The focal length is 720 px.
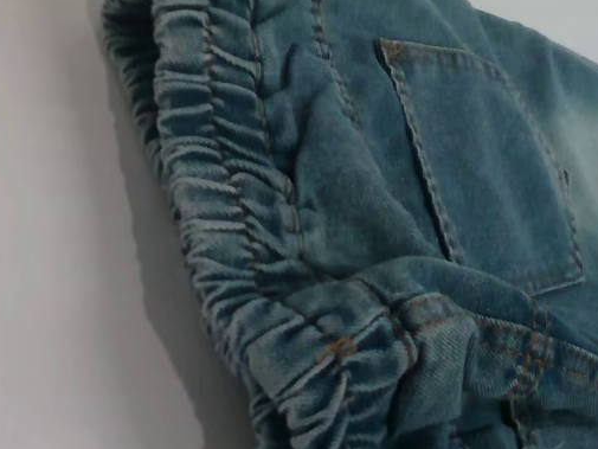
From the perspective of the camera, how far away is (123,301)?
21.7 cm

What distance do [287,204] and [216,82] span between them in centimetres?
4.7

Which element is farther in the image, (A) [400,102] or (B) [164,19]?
(A) [400,102]

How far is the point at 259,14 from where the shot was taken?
258 millimetres

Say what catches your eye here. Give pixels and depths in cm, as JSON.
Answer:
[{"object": "pocket", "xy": [484, 167], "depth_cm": 34.7}, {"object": "gathered waist", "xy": [225, 213], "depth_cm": 22.9}]

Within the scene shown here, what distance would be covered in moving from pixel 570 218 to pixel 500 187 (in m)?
0.062

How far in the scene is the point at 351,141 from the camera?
0.881 ft

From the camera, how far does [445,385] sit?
0.739 feet

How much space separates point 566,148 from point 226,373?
0.274 m

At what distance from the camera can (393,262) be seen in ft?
0.796

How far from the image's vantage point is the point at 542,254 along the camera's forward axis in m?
0.355

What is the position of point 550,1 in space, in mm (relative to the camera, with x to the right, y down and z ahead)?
(176, -156, 506)

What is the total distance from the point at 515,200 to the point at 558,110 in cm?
10.5

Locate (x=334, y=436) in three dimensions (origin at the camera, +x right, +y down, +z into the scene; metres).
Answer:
(0.010, 0.059, 0.199)

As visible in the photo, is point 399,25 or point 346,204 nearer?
point 346,204

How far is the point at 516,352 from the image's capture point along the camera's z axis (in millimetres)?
250

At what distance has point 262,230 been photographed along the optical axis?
233 millimetres

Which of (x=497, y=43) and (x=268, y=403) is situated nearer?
(x=268, y=403)
